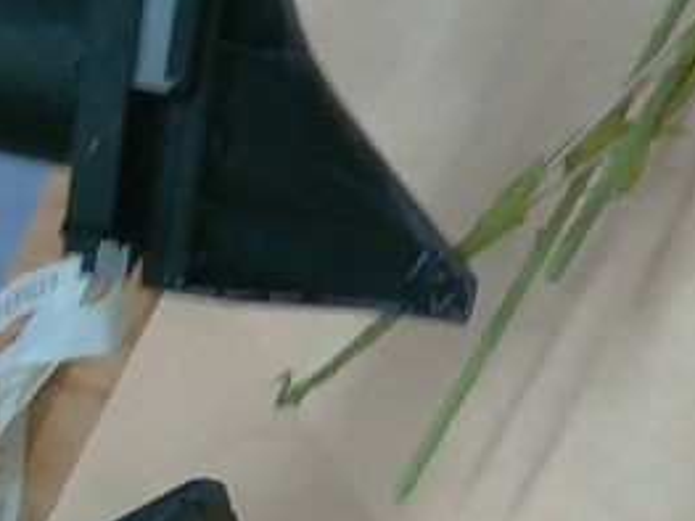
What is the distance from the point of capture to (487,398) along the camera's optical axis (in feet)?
1.266

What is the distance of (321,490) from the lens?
42.3 cm

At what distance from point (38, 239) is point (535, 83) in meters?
0.350

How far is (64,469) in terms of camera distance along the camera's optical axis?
565 mm

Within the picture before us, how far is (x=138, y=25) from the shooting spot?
0.263m

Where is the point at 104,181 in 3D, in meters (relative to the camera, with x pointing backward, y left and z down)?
(-0.271, 0.053, -0.017)

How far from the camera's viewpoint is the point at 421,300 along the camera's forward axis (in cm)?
31.0

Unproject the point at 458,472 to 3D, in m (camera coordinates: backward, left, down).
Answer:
(-0.383, -0.038, 0.072)

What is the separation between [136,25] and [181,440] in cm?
23.8

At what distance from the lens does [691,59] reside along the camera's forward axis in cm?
36.6

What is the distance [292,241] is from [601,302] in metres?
0.117

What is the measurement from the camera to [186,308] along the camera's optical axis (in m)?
0.513

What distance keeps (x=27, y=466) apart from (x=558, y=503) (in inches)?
12.96

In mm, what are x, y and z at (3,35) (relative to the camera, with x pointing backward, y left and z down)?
(-268, 72, -48)

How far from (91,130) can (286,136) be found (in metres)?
0.047

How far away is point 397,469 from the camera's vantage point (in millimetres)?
404

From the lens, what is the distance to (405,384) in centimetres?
41.7
